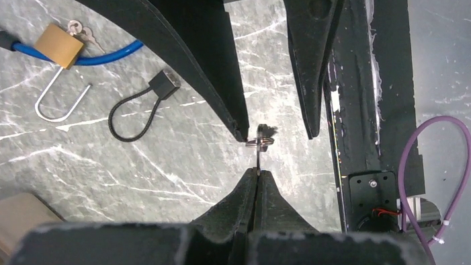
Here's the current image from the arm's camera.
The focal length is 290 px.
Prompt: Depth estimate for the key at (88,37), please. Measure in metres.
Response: 0.427 metres

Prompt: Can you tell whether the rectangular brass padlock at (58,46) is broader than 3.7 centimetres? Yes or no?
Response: Yes

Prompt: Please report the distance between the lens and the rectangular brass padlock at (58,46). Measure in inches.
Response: 16.3 inches

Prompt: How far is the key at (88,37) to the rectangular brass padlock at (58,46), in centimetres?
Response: 4.1 centimetres

